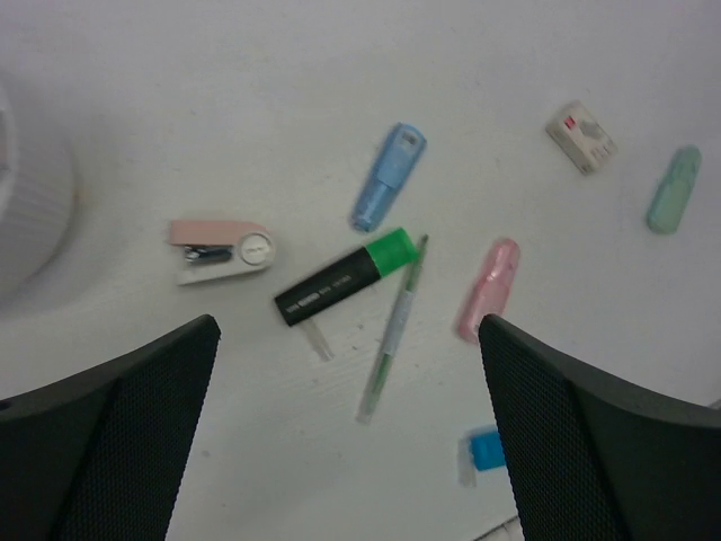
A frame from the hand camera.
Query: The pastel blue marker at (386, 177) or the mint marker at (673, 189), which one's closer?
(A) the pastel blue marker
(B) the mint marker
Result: A
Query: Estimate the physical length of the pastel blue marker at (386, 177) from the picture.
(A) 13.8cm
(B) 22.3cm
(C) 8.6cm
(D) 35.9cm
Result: C
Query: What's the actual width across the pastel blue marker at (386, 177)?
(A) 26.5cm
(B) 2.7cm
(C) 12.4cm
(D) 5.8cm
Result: B
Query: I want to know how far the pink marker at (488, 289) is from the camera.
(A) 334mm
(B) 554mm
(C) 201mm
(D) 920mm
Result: A
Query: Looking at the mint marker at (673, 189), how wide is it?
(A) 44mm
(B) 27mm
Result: B
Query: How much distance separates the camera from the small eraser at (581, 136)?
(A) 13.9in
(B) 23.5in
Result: A
